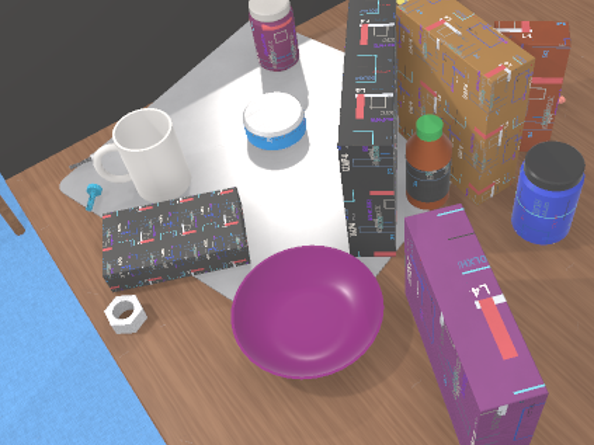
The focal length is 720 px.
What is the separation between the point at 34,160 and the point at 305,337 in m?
0.816

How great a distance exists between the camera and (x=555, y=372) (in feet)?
2.425

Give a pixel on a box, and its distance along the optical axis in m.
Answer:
(471, 337), 0.618 m

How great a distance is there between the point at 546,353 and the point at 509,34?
1.169 feet

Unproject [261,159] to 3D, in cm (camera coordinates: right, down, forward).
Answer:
(-4.6, -8.5, 97.2)

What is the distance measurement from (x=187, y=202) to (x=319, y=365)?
0.269 m

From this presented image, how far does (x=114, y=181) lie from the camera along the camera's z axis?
94.2 centimetres

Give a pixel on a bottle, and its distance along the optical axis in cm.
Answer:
[429,164], 81.9 cm

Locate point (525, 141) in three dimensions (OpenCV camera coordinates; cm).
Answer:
(29.4, -10.4, 90.6)

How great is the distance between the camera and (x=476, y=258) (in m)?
0.665

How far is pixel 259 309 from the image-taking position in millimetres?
818

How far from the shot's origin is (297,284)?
2.746ft

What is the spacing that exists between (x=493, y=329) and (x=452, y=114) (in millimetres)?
295

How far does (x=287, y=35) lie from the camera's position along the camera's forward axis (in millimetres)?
1024

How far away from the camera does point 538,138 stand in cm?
89.9

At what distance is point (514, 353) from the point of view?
604 mm
